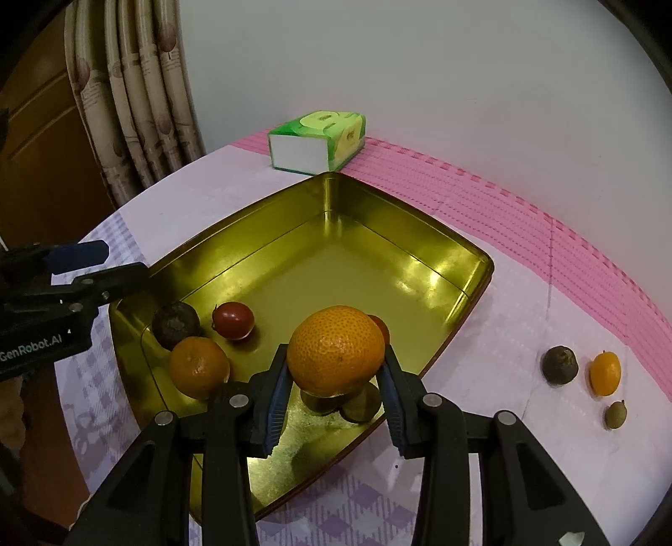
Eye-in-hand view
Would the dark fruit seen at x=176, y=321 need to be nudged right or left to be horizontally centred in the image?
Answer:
right
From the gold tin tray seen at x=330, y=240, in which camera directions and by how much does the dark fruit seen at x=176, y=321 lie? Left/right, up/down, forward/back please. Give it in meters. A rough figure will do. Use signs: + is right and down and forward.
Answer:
-0.11, +0.07, -0.08
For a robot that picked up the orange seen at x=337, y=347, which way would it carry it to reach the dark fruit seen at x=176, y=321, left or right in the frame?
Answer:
left
